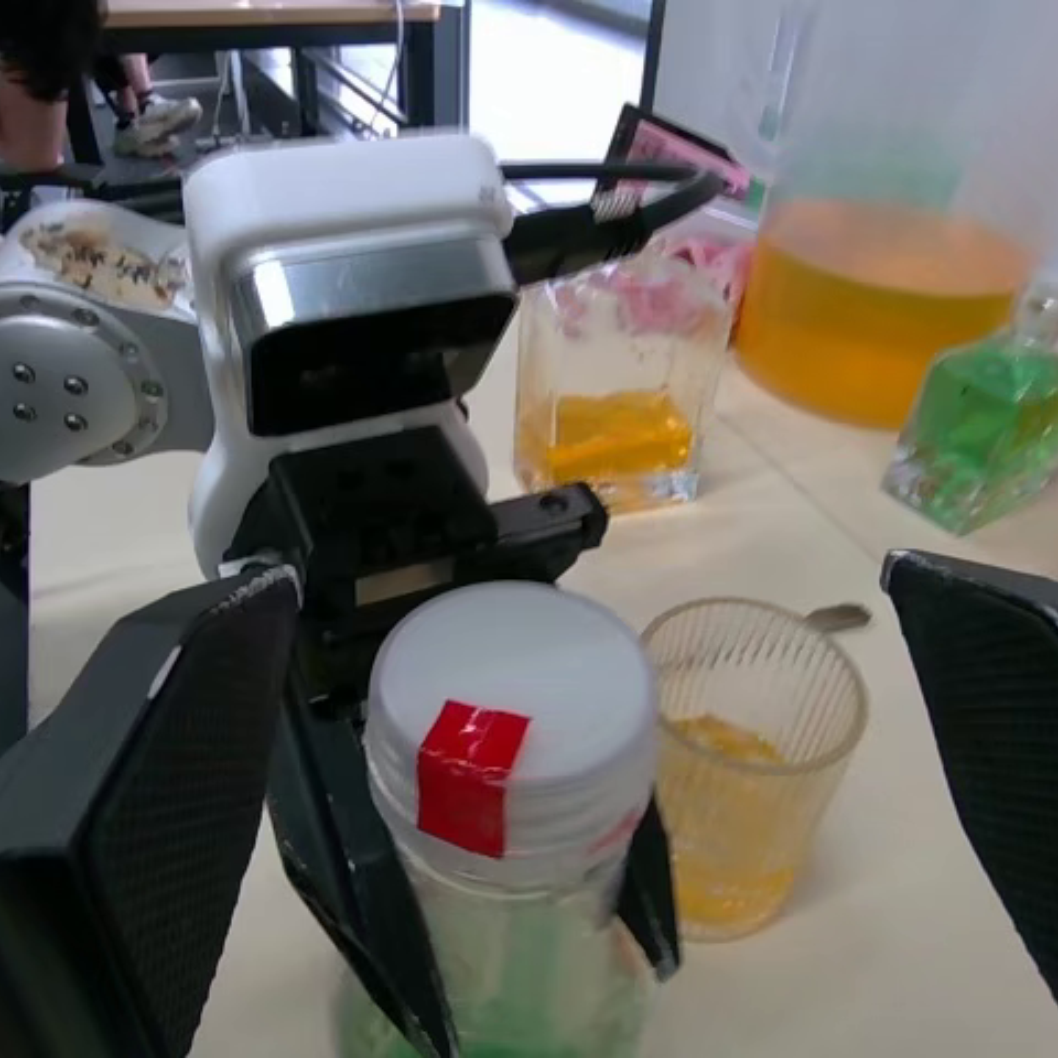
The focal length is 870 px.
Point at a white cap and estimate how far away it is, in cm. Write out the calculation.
Position in the image: (514, 699)
Endpoints: (366, 733), (655, 733)
Apparent span = 655 − 366 = 289 px
True span ≈ 3.6 cm
Distance = focal length × true span / apparent span = 870 × 3.6 / 289 = 10.8 cm
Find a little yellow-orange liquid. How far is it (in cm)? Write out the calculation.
Position in the image: (735, 882)
Endpoints: (714, 716), (736, 935)
Apparent span = √((736 − 714)² + (935 − 716)²) = 220 px
True span ≈ 7.0 cm
Distance = focal length × true span / apparent span = 870 × 7.0 / 220 = 27.7 cm
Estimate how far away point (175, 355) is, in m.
0.222
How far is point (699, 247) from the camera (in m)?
0.645
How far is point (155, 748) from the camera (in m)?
0.064
